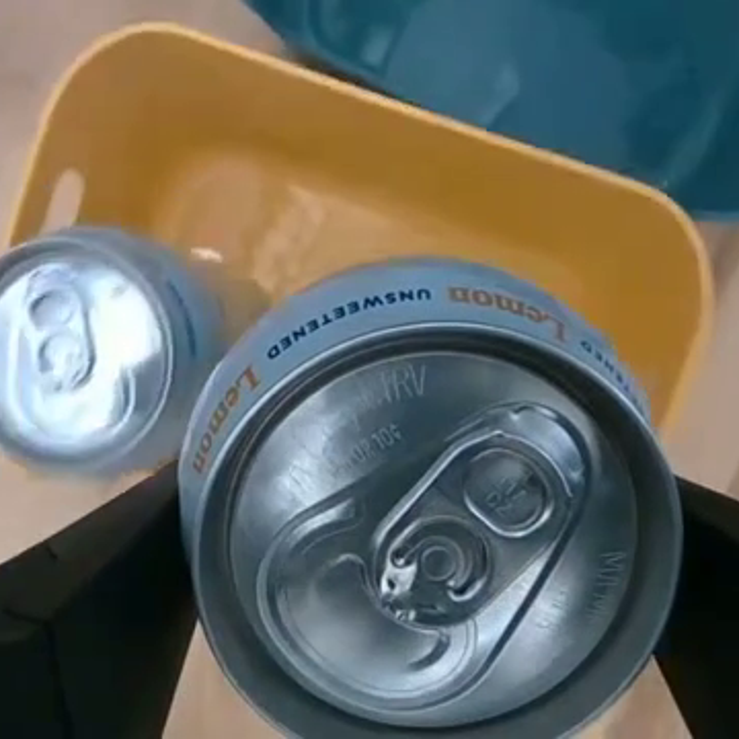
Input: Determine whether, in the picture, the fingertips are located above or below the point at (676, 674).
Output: The fingertips appear above the point at (676, 674) in the picture.
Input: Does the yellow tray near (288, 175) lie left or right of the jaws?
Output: Relative to the gripper, the yellow tray near (288, 175) is on the left.
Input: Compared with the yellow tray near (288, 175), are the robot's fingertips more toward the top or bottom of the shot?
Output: The robot's fingertips are nearer the bottom of the shot than the yellow tray near (288, 175).
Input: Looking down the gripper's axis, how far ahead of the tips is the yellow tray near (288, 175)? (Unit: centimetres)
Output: The forward offset of the yellow tray near (288, 175) from the gripper's fingertips along the gripper's pointing direction is 18.4 centimetres.
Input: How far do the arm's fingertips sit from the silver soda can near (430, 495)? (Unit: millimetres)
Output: The distance from the fingertips to the silver soda can near (430, 495) is 35 millimetres.
